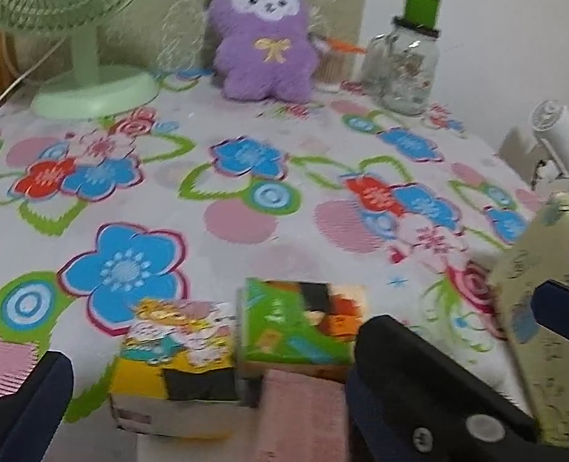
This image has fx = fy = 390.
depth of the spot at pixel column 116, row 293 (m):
0.22
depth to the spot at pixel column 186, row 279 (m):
0.23
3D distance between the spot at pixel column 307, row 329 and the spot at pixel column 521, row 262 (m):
0.16
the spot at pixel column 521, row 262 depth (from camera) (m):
0.23
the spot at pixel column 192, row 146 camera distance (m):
0.37
